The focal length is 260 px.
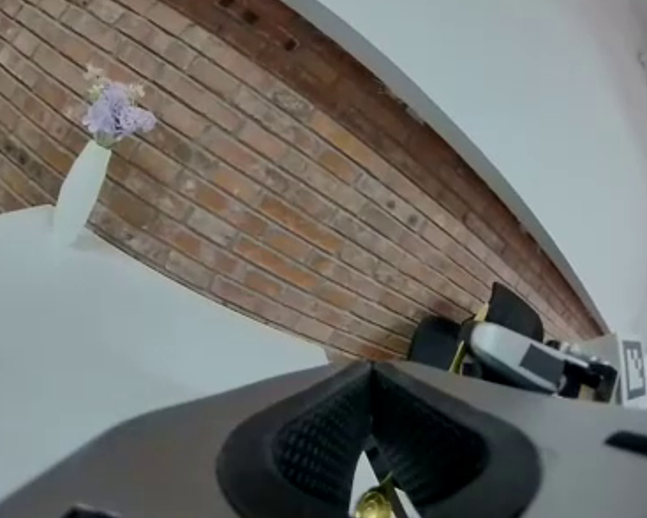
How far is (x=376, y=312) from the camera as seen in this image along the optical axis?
0.801 meters

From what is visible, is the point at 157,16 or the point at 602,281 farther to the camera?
the point at 602,281

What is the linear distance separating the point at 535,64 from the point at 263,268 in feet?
3.257

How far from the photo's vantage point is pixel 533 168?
0.609 m

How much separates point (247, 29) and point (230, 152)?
1.012ft

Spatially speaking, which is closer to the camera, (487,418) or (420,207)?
(487,418)

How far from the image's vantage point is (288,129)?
0.598 metres

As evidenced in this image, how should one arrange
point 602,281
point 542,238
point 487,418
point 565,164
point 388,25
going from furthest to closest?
point 602,281
point 542,238
point 565,164
point 388,25
point 487,418

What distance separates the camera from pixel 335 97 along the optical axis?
593mm

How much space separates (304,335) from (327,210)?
0.365m

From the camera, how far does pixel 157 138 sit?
0.547 meters

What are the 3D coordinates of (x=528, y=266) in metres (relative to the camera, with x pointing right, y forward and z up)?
(0.847, 0.915, -0.053)

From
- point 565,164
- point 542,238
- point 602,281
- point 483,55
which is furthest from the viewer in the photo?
point 602,281

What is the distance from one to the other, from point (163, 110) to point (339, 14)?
444 mm

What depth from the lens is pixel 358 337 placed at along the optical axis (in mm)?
814

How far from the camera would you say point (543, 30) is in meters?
0.476

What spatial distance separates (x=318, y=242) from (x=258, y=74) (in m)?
0.442

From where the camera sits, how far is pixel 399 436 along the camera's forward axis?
90 mm

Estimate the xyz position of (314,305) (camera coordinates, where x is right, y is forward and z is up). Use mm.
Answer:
(-26, 749, -131)

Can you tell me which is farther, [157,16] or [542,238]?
[542,238]

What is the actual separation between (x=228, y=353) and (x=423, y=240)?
604mm

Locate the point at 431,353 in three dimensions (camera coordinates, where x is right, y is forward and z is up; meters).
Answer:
(0.313, 0.740, -0.291)

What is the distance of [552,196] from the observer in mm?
659
